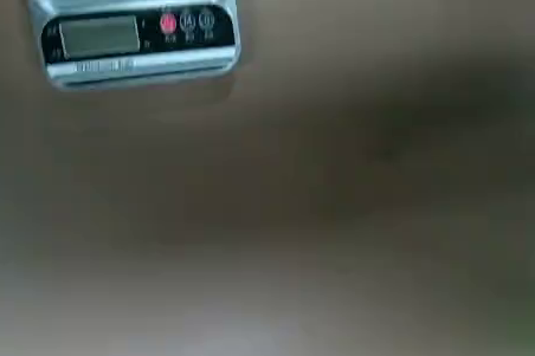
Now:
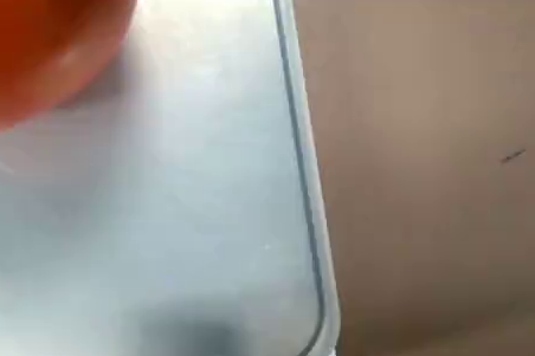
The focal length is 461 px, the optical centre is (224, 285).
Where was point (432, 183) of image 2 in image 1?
out of view
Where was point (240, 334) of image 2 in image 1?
out of view
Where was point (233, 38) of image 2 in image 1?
out of view
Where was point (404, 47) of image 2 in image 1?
out of view
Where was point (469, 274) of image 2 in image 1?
out of view
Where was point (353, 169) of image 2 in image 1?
out of view
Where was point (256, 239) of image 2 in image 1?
out of view
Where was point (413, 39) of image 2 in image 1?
out of view
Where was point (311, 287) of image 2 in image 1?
out of view
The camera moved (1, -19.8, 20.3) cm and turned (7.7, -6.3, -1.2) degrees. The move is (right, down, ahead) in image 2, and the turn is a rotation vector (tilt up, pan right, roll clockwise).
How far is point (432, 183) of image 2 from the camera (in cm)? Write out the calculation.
Same point in image 1: out of view, so can't triangulate
Estimated depth ≈ 18.5 cm
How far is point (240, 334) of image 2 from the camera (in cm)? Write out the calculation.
Same point in image 1: out of view, so can't triangulate
Estimated depth ≈ 14.5 cm
